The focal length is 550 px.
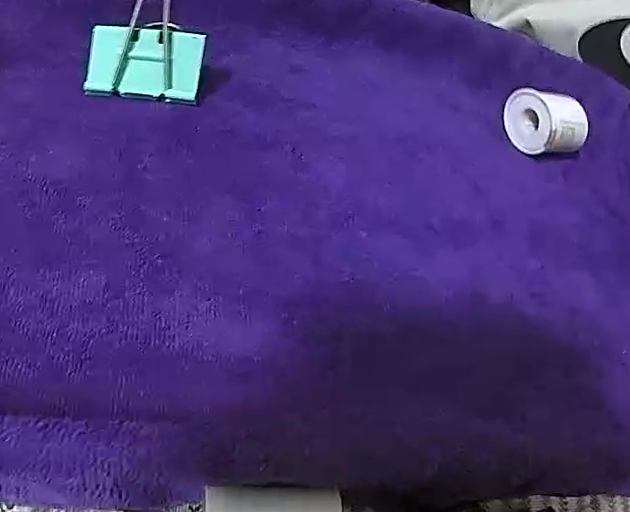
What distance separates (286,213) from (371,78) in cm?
10.0

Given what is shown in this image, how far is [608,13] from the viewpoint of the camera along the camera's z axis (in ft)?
0.837

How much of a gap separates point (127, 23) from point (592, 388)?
22.7 cm

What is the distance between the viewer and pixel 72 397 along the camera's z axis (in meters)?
0.122

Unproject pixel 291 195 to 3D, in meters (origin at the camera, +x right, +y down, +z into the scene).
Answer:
(-0.007, -0.020, 0.182)

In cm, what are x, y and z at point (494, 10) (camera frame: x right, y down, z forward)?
(11.4, -15.8, 31.0)

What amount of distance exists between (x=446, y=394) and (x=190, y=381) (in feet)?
0.239

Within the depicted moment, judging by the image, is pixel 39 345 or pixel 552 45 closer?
pixel 39 345

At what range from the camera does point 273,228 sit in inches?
6.73

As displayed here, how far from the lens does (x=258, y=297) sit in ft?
0.505

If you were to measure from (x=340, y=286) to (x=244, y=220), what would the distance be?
36 millimetres

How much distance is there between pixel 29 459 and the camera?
83 millimetres

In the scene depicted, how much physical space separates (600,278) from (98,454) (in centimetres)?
20.2

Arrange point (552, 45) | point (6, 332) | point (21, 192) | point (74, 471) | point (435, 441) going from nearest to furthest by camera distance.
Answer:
point (74, 471) → point (435, 441) → point (6, 332) → point (21, 192) → point (552, 45)

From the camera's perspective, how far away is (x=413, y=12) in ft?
0.783

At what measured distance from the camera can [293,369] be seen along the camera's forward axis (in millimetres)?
144

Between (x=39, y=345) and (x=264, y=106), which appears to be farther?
(x=264, y=106)

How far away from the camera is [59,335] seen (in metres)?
0.131

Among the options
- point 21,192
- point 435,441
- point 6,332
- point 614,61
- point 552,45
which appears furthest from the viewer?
point 552,45

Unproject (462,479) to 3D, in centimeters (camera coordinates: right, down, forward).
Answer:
(3.3, 4.5, 10.7)

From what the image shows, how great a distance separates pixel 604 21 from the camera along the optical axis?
0.257m

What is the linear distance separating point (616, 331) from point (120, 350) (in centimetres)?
18.0

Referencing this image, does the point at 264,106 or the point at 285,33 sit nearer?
the point at 264,106
